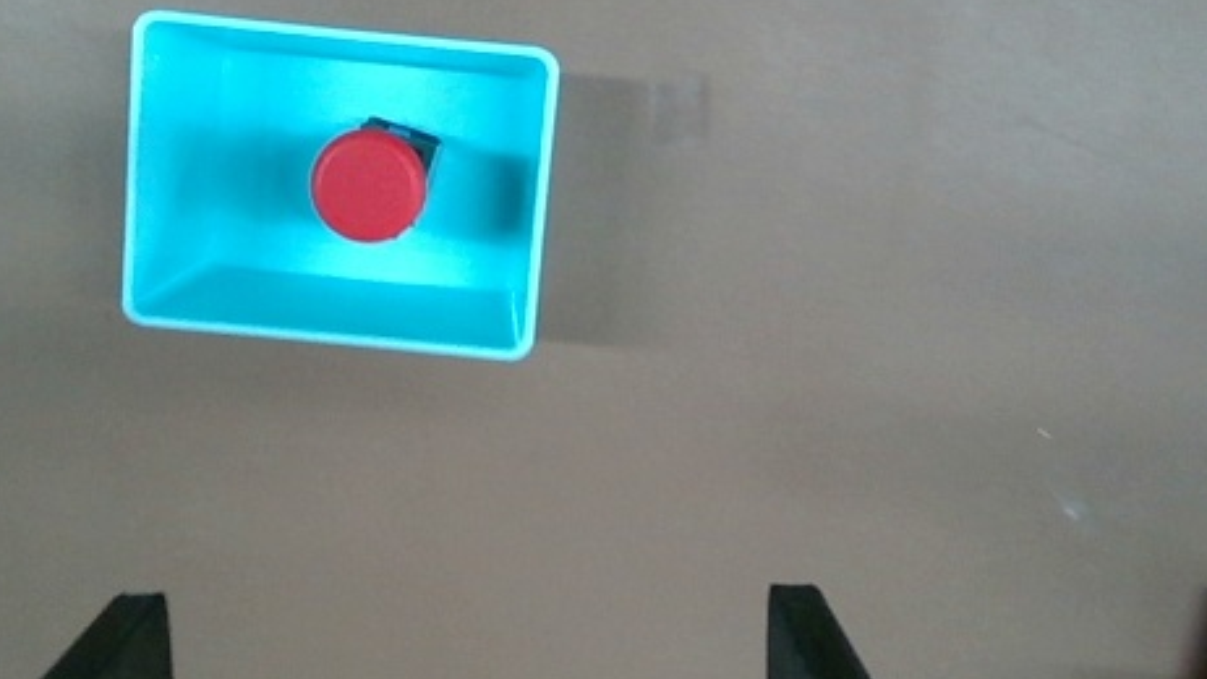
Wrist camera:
**Question:** If I'm looking through this camera, how far away is the button? I need it in mm. Leave out the unit.
**Answer:** 335

**Question:** gripper aperture needed for the button? I need it in mm. Leave out the unit.
**Answer:** 38

**Question:** Roughly how far is the button at (374, 189) from the tray at (189, 155) in the actual scene? I need it in mm. Leave out the unit.
**Answer:** 92

